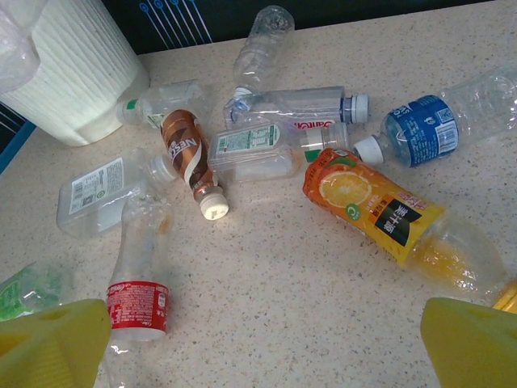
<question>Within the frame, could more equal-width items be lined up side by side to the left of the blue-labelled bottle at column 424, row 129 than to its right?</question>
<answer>yes</answer>
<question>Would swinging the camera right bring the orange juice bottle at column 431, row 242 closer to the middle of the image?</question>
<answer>yes</answer>
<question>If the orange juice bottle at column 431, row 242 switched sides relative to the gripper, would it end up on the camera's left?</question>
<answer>yes</answer>
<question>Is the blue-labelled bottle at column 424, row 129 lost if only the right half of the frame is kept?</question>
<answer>no</answer>
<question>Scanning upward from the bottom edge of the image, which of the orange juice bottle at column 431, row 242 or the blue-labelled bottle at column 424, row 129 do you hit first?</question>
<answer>the orange juice bottle</answer>
